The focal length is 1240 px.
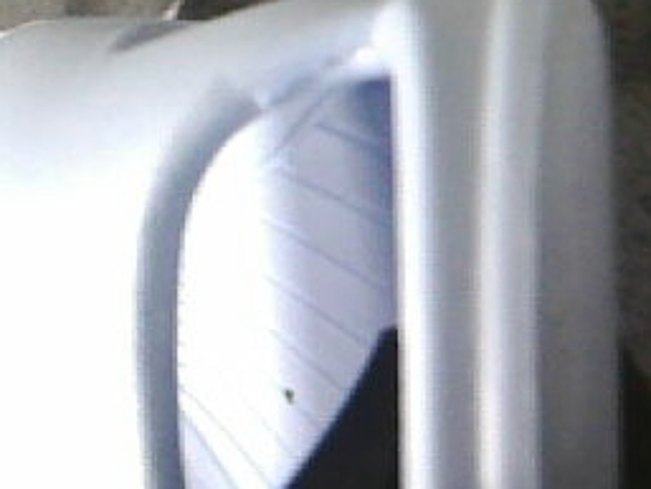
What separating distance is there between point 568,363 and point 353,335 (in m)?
0.095

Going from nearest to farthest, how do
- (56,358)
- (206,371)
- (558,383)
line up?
(558,383), (56,358), (206,371)

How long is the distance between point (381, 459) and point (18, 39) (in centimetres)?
16.1

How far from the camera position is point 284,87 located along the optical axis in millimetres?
116

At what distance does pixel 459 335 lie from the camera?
8.3cm

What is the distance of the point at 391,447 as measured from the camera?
9.2cm

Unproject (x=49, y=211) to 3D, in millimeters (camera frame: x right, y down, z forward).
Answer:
(-34, -4, 163)

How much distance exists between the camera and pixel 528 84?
91 millimetres

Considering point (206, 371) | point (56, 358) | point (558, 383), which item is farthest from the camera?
point (206, 371)

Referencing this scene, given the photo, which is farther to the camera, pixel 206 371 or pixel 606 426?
pixel 206 371

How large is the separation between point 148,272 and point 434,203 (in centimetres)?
5.3

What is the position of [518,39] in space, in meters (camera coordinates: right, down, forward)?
(0.015, -0.016, 0.094)

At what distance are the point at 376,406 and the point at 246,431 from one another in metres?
0.118

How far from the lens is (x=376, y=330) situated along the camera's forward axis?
0.172 meters

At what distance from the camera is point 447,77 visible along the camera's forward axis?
0.094 metres

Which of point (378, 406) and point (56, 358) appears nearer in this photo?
point (378, 406)

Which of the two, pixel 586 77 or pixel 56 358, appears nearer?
pixel 586 77

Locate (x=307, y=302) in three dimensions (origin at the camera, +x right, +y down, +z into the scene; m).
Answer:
(-0.003, 0.009, 0.196)

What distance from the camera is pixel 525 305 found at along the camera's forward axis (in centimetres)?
8.3

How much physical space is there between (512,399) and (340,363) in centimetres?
10.7

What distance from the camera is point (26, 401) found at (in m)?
0.178

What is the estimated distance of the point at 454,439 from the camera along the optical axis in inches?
3.26

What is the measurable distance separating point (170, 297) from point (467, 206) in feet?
0.193
